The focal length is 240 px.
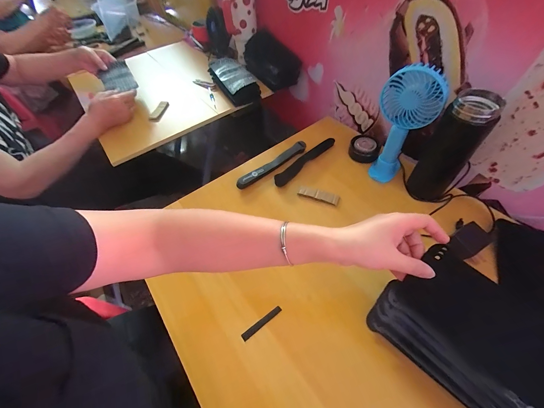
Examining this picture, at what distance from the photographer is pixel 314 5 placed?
656 mm

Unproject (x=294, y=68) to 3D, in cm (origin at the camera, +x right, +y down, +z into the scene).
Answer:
(6.6, -39.8, 70.0)

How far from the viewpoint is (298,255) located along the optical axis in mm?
276

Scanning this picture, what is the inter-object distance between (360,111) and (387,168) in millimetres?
221

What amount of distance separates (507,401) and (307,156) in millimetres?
491

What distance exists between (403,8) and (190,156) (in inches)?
32.70

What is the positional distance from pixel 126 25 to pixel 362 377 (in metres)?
2.332

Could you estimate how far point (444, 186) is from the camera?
468mm

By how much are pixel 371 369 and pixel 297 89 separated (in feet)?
2.700

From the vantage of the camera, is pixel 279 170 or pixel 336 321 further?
pixel 279 170

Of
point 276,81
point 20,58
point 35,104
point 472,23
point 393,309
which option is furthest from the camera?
point 35,104

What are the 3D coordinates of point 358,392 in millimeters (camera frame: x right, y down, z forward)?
(130, 284, 359)

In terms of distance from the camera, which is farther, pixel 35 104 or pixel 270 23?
pixel 35 104

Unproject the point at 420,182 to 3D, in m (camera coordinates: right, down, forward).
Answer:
(0.308, -0.044, 0.496)

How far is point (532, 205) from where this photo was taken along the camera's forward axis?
1.484 ft

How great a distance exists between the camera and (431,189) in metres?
0.484

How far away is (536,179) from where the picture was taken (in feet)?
1.402

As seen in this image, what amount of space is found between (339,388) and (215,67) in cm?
91.4

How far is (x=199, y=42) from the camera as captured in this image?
3.809ft

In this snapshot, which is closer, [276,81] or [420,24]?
[420,24]

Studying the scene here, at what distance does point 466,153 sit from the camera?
0.427 metres

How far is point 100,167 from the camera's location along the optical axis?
0.816m

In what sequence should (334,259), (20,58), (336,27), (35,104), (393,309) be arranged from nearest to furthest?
(334,259) < (393,309) < (336,27) < (20,58) < (35,104)
